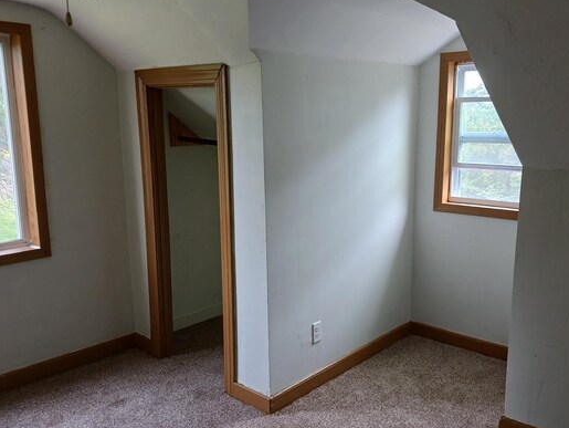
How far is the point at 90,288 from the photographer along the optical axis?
134 inches

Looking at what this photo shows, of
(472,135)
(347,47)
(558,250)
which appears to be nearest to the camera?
(558,250)

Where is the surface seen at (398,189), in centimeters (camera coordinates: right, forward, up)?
(72, 354, 15)

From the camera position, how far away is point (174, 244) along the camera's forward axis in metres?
3.82

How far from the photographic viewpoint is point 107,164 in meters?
3.41

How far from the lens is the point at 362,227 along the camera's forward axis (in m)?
3.27

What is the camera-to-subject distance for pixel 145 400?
2.94 meters

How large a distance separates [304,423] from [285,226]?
0.97m

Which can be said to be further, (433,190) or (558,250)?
(433,190)

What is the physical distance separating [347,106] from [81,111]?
153 cm

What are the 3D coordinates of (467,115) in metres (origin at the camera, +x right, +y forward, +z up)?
(1.12, 3.43, 0.60)

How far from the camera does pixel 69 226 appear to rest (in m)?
3.25

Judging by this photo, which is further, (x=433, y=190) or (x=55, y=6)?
(x=433, y=190)

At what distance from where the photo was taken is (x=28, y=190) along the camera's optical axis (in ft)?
10.2

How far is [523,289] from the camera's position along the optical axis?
2466 mm

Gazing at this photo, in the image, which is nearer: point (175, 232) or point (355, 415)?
point (355, 415)

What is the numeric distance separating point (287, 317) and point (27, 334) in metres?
1.51

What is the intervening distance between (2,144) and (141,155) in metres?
0.74

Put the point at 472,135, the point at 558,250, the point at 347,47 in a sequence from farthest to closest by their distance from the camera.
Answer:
the point at 472,135 > the point at 347,47 > the point at 558,250

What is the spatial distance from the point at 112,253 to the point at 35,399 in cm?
95

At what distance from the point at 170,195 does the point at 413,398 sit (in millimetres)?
1999

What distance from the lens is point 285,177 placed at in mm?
2731

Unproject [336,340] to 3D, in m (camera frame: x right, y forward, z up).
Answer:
(0.30, 3.16, -0.72)
